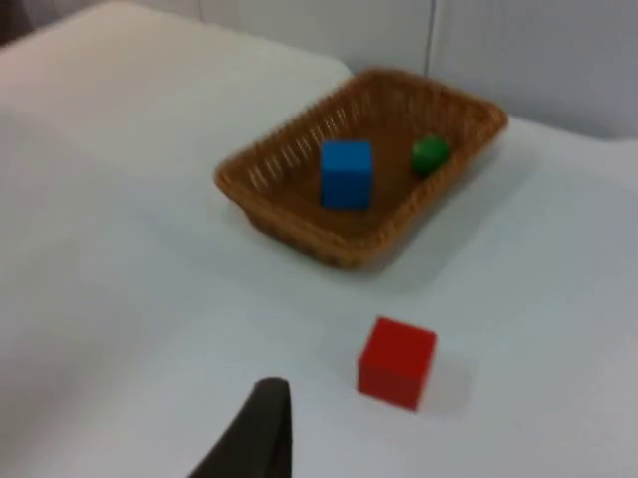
How much farther from the viewer is pixel (574, 222) than pixel (551, 424)?
Options: 9 cm | 16 cm
Answer: 16 cm
Can you estimate how far pixel (355, 236) is from pixel (413, 215)?
Options: 7 cm | 23 cm | 44 cm | 12 cm
Answer: 7 cm
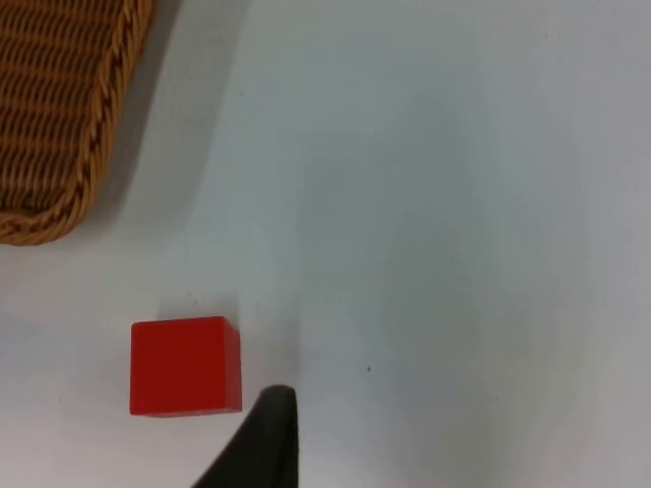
Can you estimate how far pixel (517, 411) is from pixel (33, 269)?
Options: 61 cm | 30 cm
Answer: 30 cm
